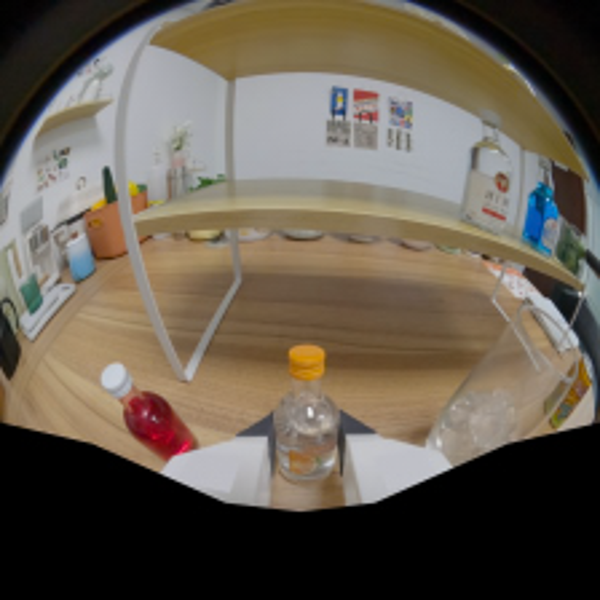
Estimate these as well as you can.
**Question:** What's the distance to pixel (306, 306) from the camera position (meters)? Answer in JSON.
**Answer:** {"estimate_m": 0.312}

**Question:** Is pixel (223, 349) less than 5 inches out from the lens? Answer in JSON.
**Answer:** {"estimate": false}

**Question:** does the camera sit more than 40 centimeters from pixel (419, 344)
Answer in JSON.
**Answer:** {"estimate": false}

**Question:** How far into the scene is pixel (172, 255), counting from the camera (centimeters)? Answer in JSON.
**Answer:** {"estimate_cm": 46.4}

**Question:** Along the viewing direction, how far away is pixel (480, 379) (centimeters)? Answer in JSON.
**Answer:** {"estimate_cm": 9.6}

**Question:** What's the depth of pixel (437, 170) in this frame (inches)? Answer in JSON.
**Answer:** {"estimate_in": 59.2}

